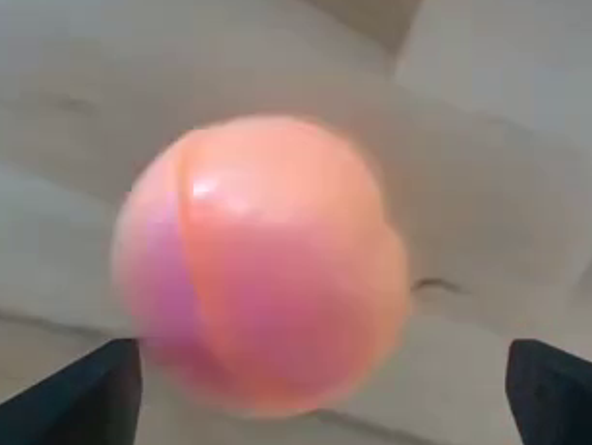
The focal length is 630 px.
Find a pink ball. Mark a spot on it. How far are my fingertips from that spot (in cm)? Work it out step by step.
Where the fingertips would meet: at (345, 370), depth ≈ 10.9 cm
Pink ball: at (262, 283), depth ≈ 12.8 cm
Ahead = object depth − fingertip depth = 12.8 − 10.9 = 1.9 cm
Right of the fingertips ≈ -1.5 cm
Down from the fingertips ≈ -1.4 cm
Distance = √(ahead² + right² + down²) = √(1.9² + (-1.5)² + (-1.4)²) = 2.8 cm
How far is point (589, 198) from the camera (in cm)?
14.1
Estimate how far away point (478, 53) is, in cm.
13.3
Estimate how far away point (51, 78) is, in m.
0.142
